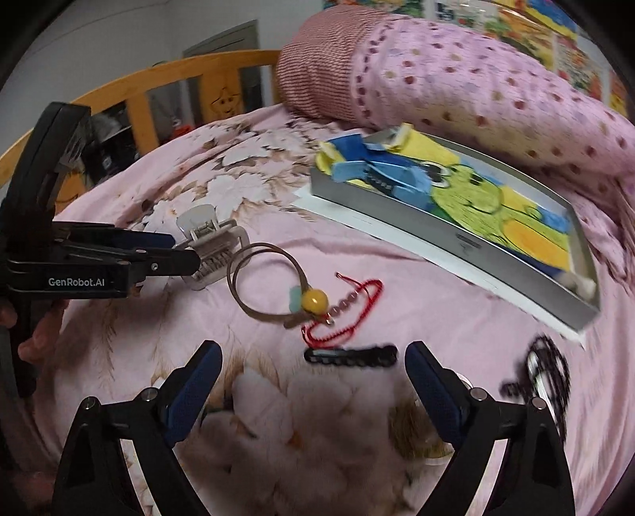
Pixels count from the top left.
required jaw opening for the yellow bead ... 1.8 centimeters
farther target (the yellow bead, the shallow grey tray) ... the shallow grey tray
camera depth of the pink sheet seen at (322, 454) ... 10.5 centimeters
